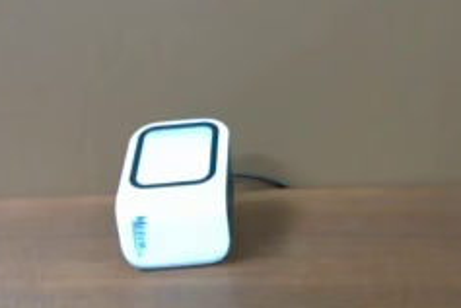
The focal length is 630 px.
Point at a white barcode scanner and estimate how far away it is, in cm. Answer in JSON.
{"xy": [176, 190], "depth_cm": 50.8}
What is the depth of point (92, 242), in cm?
57.0
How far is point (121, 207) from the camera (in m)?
0.504
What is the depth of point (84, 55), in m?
0.606
